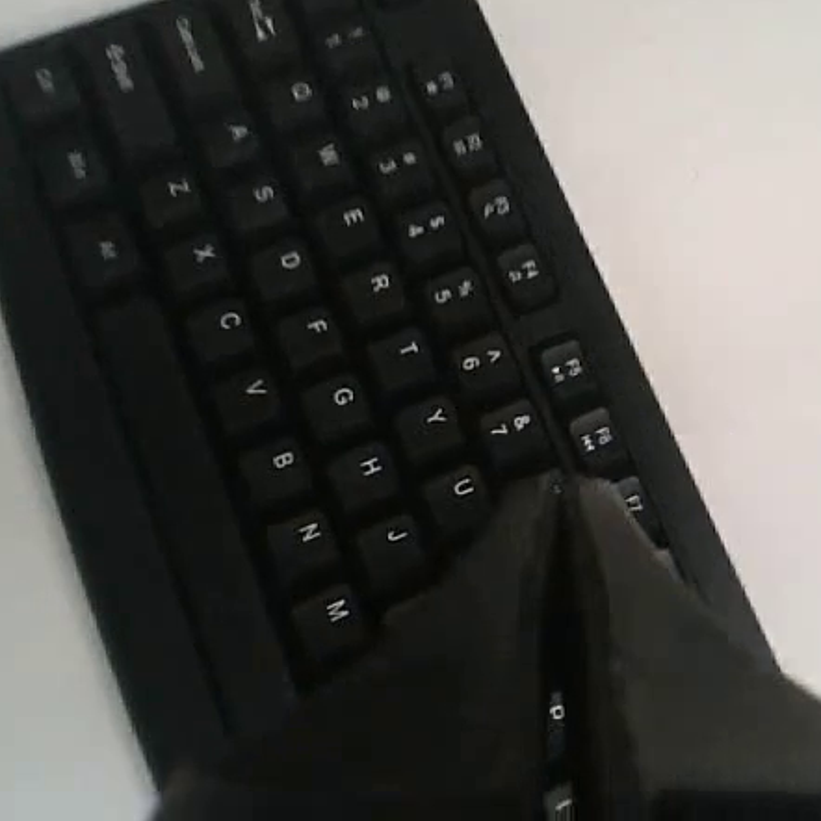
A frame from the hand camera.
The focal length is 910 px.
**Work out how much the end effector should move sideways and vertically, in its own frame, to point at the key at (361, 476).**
1.8 in left and 1.4 in down.

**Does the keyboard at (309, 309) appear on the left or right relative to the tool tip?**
Left.

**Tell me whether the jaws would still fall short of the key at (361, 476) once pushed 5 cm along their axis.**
Yes.

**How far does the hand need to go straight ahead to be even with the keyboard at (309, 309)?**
4.7 in.

